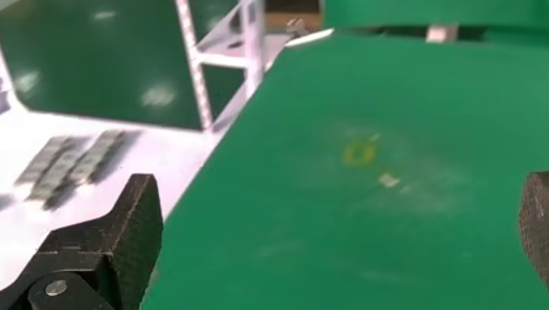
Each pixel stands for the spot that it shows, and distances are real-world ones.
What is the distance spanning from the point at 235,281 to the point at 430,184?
0.743ft

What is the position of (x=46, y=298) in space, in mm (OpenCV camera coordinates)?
(-42, 26, 106)

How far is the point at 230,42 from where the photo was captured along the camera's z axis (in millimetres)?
2043

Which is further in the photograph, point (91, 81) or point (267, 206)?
point (91, 81)

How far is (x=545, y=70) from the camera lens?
744 millimetres

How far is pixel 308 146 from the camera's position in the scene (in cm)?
63.8

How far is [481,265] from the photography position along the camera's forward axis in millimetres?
484

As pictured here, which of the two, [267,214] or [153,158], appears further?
[153,158]

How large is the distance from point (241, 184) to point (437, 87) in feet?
0.987

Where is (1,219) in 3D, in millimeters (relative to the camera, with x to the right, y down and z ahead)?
(-357, 85, 757)

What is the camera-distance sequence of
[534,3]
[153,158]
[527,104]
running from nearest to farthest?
1. [527,104]
2. [153,158]
3. [534,3]

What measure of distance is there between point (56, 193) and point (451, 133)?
0.523 metres

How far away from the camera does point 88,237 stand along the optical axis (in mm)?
127

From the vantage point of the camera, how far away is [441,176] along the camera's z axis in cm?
58.3

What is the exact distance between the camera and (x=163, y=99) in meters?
2.614

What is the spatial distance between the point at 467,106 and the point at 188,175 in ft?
1.276

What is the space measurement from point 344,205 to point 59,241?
1.463 feet

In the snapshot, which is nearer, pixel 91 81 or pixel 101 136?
pixel 101 136

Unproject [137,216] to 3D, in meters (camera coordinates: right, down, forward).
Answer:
(-0.033, 0.015, 0.138)

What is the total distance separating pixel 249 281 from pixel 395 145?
244 millimetres

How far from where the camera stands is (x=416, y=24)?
151.7 cm

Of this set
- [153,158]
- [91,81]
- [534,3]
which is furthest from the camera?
[91,81]

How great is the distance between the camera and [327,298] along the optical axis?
1.525 ft
